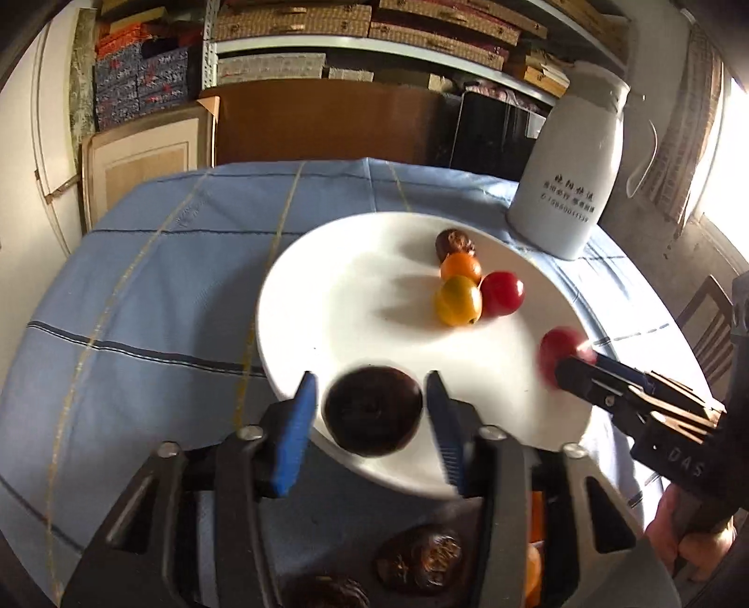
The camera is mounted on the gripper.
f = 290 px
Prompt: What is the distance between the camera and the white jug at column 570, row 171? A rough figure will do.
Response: 11 inches

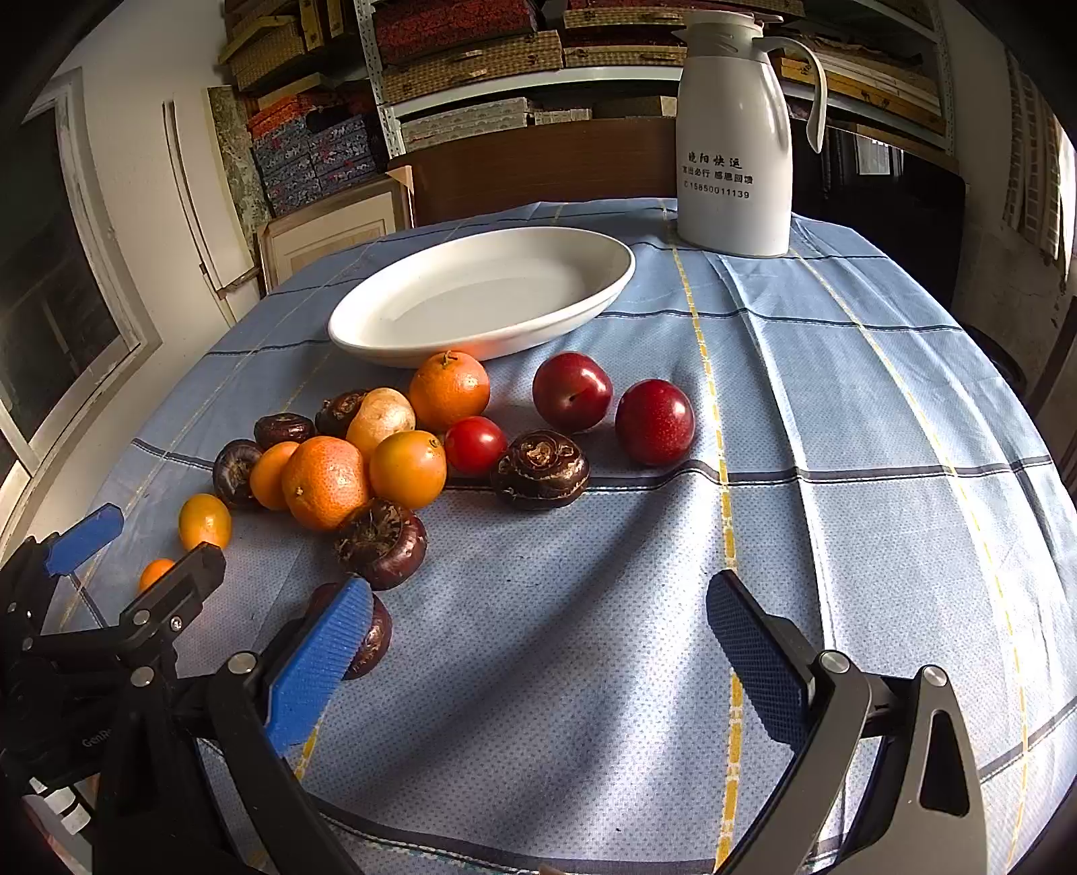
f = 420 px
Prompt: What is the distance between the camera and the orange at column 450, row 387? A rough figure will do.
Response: 8 inches

